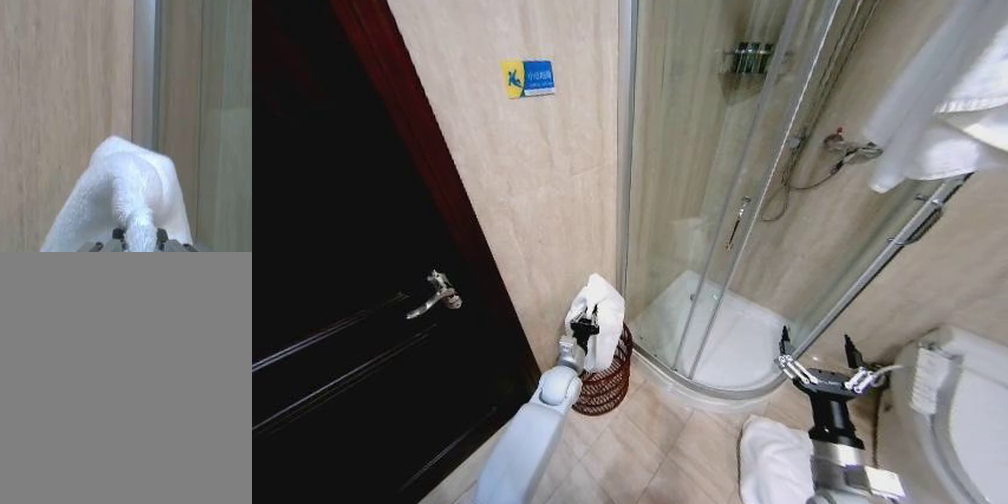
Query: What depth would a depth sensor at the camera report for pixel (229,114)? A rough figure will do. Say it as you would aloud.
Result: four hundred seventy millimetres
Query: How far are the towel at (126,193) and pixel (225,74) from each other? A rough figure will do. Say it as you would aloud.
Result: three hundred thirty-nine millimetres
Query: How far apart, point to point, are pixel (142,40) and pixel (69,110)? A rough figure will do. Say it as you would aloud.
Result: one hundred ninety-three millimetres
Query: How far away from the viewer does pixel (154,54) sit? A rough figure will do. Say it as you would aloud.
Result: five hundred five millimetres
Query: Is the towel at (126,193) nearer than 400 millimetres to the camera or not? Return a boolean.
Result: true
